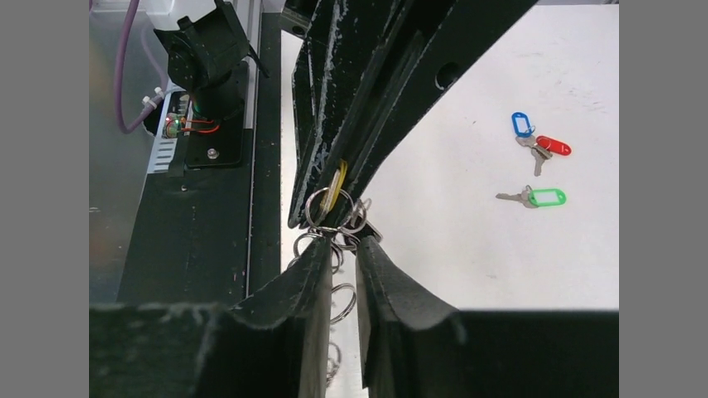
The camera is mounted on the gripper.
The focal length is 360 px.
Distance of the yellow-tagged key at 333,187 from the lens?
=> About 14 cm.
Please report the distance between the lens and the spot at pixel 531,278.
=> About 39 cm.
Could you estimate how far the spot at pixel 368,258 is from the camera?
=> About 11 cm.
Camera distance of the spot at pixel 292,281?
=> About 9 cm.
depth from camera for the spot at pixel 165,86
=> About 52 cm.
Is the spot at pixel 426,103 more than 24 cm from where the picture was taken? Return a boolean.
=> False
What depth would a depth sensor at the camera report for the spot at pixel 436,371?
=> About 4 cm.
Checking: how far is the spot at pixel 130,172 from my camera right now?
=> About 43 cm.
